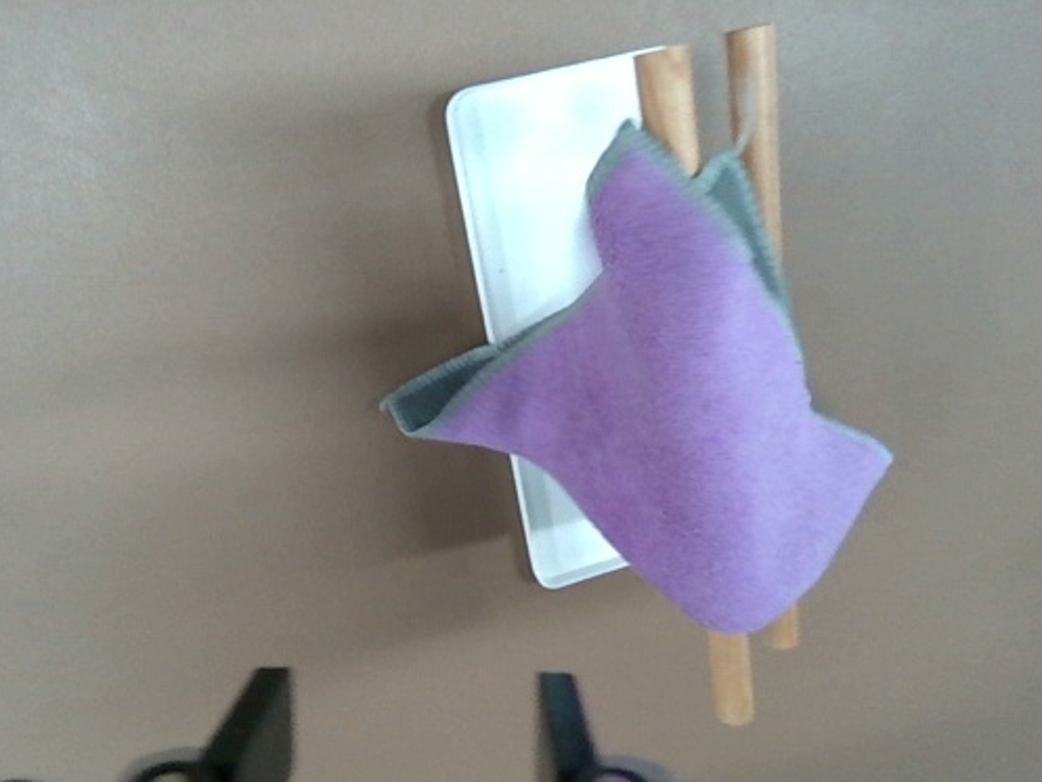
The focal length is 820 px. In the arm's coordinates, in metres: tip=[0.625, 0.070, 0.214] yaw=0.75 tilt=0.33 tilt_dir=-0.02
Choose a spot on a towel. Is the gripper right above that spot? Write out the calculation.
Towel: at (692, 449)
Where the gripper would land: (323, 429)
Error right in the image ≈ 0.109 m
Error up in the image ≈ 0.023 m (measured parallel to the ground, though from here the point appears below the landing spot)
Image right, in the arm's axes = (cos(yaw), sin(yaw)) = (cos(0.75), sin(0.75)) = (0.732, 0.682)
Image up, in the arm's axes = (-sin(yaw), cos(yaw)) = (-0.682, 0.732)
Move = error right * image right + error up * image up = 0.109 * (0.732, 0.682) + 0.023 * (-0.682, 0.732) = (0.064, 0.091) m
New position = tip + move = (0.625, 0.070) + (0.064, 0.091) = (0.689, 0.161) m
Length of the move = sqrt(0.064^2 + 0.091^2) = 0.111 m
Lined up (within 0.02 m)? 0.111 >= 0.02, so no
